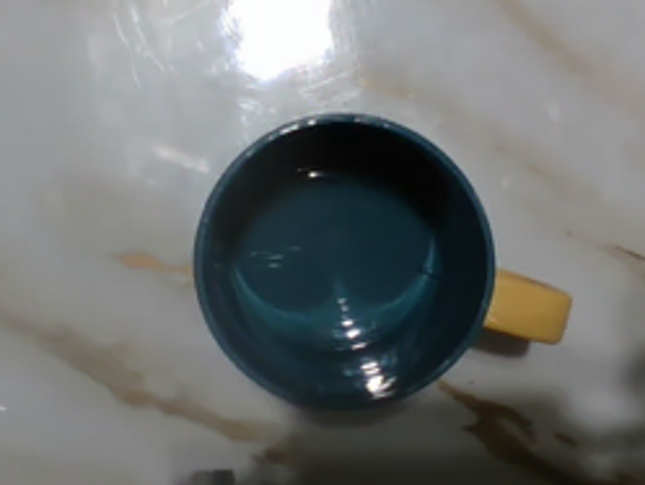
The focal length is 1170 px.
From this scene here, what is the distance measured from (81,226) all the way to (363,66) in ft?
0.388

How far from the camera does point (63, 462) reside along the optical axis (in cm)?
42.9

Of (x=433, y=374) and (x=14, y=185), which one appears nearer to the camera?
(x=433, y=374)

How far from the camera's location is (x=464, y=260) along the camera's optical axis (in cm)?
36.5

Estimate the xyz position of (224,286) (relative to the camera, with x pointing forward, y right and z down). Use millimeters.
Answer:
(380, -32, 14)

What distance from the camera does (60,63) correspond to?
0.420 m

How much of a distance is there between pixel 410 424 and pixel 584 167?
4.44 inches

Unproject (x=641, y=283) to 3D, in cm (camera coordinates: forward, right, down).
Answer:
(43.2, 11.6, 1.5)

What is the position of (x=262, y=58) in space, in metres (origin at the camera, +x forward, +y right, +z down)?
(0.423, -0.022, -0.067)

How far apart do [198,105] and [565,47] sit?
0.443 ft

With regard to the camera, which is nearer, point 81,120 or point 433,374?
point 433,374

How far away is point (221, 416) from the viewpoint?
43.0cm

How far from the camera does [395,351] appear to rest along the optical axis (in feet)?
1.329

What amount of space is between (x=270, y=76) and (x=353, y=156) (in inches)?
1.74

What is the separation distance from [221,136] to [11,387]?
12.0cm

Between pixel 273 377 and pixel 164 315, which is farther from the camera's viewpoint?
pixel 164 315

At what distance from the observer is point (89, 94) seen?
421mm

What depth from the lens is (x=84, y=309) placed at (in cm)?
42.6

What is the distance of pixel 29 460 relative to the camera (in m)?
0.428

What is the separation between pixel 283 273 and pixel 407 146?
4.05 inches

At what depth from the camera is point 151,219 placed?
1.394ft
